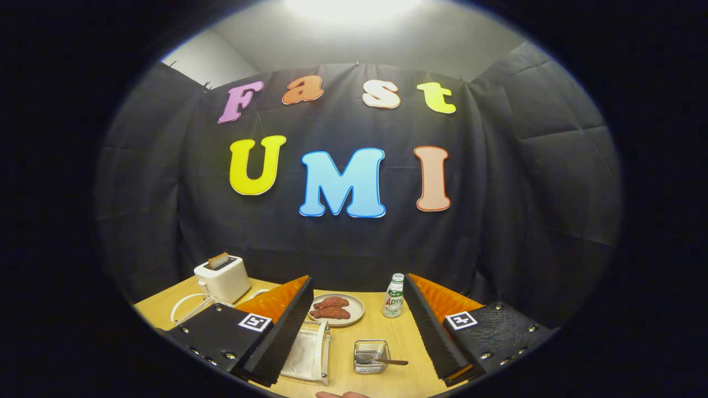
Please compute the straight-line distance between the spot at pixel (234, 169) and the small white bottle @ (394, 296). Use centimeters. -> Approximately 89.7 cm.
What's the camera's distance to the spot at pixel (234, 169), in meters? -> The camera is 0.704 m from the spot at pixel (234, 169).
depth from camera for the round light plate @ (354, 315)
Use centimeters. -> Somewhere near 50.0 cm.
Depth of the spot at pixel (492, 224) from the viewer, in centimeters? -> Estimated at 66.3 cm.
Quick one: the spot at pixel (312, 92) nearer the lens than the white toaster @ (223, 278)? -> no
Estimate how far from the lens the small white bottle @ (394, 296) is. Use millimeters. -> It's about 472 mm away.
